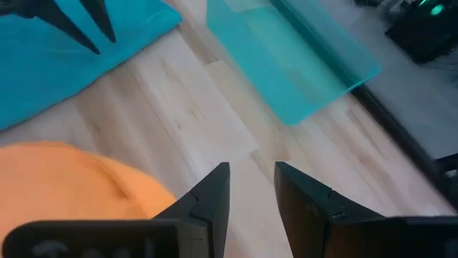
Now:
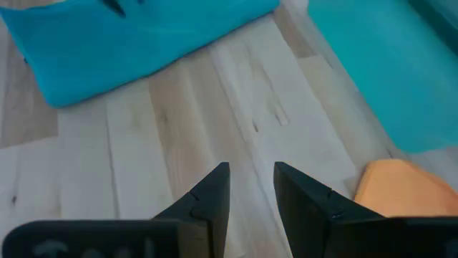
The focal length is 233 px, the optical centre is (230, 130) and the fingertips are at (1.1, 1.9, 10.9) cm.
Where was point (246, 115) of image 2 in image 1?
[169, 117]
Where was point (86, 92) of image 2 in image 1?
[17, 117]
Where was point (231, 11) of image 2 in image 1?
[141, 29]
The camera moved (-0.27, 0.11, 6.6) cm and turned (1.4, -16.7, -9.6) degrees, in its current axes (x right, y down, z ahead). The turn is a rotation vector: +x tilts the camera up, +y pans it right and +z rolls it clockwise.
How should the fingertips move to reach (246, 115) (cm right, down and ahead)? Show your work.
Same point in image 1: (169, 117)
Lens distortion: small
Corrected for the turn = (169, 117) rotated by (-1.4, 16.7, 9.6) degrees = (240, 119)
Disparity in x = 240 − 246 = -6 px, too small to triangulate
Depth ≈ 24.3 cm
Right of the camera = (x − centre x) × depth ÷ focal length = (246 − 230) × 24.3 ÷ 233 = 1.7 cm
Down from the camera = (y − centre y) × depth ÷ focal length = (115 − 130) × 24.3 ÷ 233 = -1.6 cm
Offset = (right, down, depth) − fingertips = (1.7, -1.6, 24.3) − (1.1, 1.9, 10.9) = (0.6, -3.5, 13.4) cm
Is that point where the fingertips would close? no
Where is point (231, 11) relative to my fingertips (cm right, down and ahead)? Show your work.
Same point in image 1: (141, 29)
Lens distortion: small
Corrected for the turn = (141, 29) rotated by (-1.4, 16.7, 9.6) degrees = (229, 34)
Disparity in y = 34 − 11 = 23 px
Pixels from centre = 34 − 130 = -96 px
Depth = (focal length × move down − pixels from centre × move ahead) ÷ disparity = (233 × 0.11 − (-96) × 6.6) ÷ 23 = (25.63 − (-633.6)) ÷ 23 = 659.23 ÷ 23 = 28.7 cm
Right of the camera = (x − centre x) × depth ÷ focal length = (231 − 230) × 28.7 ÷ 233 = 0.1 cm
Down from the camera = (y − centre y) × depth ÷ focal length = (11 − 130) × 28.7 ÷ 233 = -14.7 cm
Offset = (right, down, depth) − fingertips = (0.1, -14.7, 28.7) − (1.1, 1.9, 10.9) = (-1.0, -16.6, 17.8) cm
Is that point where the fingertips would close? no
